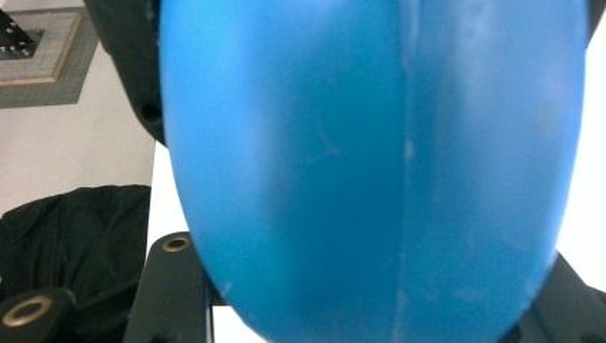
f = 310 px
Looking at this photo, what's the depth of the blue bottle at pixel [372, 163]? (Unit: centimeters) 4.4 cm
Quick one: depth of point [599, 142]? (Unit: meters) 0.290 m
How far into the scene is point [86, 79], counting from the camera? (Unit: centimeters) 143.2 cm
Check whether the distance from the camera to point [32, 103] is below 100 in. yes
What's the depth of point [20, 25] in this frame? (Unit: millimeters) 1637 mm
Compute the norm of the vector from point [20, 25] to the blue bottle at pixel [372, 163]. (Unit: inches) 91.3 in
